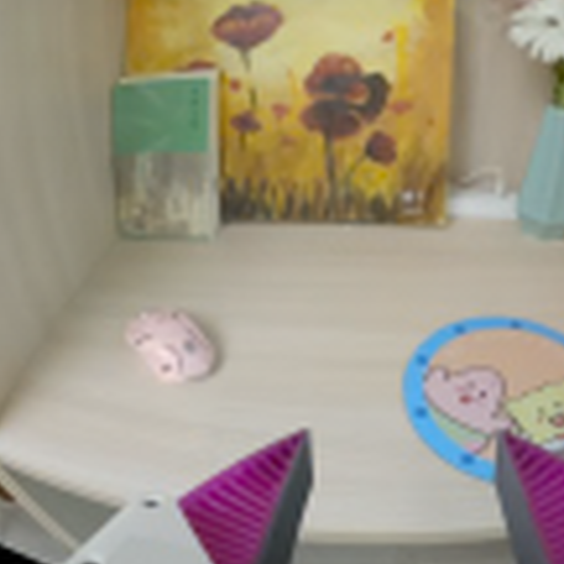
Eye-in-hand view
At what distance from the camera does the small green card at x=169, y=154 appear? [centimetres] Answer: 63.2 centimetres.
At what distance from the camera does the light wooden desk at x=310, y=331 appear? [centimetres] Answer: 49.3 centimetres.
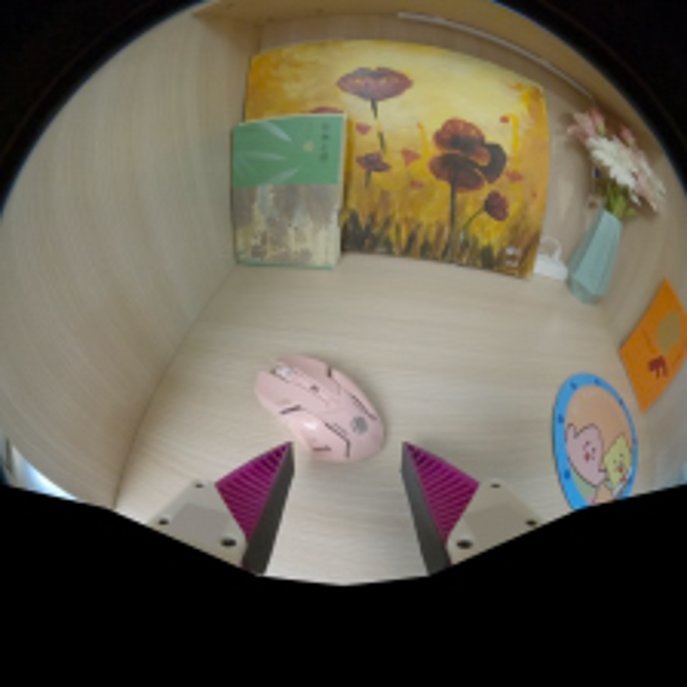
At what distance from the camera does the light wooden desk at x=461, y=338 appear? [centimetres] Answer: 29.6 centimetres.
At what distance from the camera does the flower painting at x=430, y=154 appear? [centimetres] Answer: 30.0 centimetres.
